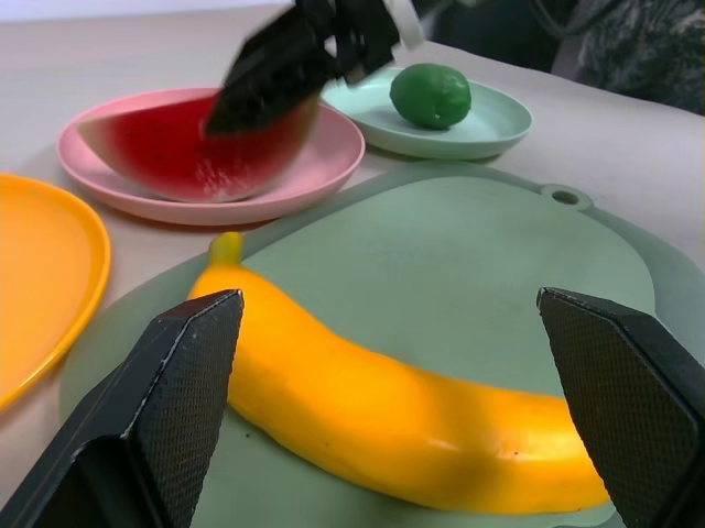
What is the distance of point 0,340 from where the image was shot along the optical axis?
16.5cm

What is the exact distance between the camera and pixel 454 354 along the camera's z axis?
187 millimetres

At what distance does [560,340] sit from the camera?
9.3 cm

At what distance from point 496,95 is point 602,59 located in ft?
1.394

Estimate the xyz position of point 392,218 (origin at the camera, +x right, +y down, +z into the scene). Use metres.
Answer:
(0.025, -0.030, 0.271)

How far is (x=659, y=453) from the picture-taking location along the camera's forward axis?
61 millimetres

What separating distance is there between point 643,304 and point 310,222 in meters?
0.185

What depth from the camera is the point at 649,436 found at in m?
0.063

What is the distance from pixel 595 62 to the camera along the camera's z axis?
0.716 m

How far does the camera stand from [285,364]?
5.37 inches

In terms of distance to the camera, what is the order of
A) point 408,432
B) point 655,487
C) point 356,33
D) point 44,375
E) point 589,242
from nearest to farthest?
point 655,487 < point 408,432 < point 44,375 < point 356,33 < point 589,242

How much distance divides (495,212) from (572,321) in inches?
8.29

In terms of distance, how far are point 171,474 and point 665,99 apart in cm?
81.9

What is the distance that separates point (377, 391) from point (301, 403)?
2.3 cm

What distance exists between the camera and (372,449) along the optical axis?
0.124m

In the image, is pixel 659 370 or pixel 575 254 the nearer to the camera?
pixel 659 370

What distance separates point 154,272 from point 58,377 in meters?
0.066

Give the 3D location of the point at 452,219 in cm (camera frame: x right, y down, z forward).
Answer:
(6.3, -3.0, 27.6)

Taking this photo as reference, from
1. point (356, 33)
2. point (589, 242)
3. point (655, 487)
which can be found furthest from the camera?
point (589, 242)

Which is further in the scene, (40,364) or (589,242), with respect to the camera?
(589,242)

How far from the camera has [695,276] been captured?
0.814 ft

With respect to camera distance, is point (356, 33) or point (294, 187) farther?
point (294, 187)

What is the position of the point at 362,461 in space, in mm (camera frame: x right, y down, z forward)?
(3, 56, 125)
